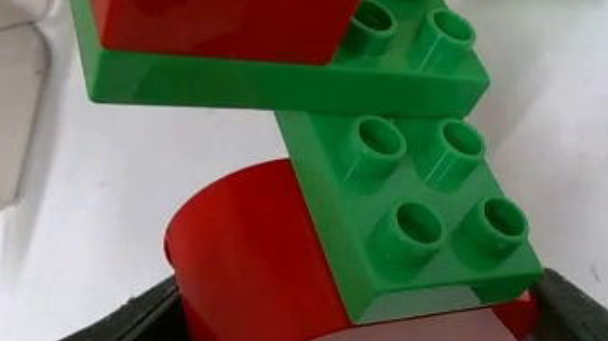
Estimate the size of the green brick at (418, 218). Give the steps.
Actual size ≈ 3.1 cm
Edges: (383, 118), (450, 309)
Apparent size = √((450 − 383)² + (309 − 118)²) = 202 px
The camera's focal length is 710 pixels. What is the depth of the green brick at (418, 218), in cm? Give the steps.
Distance = focal length × actual size / apparent size = 710 × 3.1 / 202 = 10.9 cm
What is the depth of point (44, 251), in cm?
25.6
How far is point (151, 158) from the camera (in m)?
0.215
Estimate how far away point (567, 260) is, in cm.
17.2
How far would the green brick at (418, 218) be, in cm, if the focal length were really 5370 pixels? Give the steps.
Distance = focal length × actual size / apparent size = 5370 × 3.1 / 202 = 82.4 cm
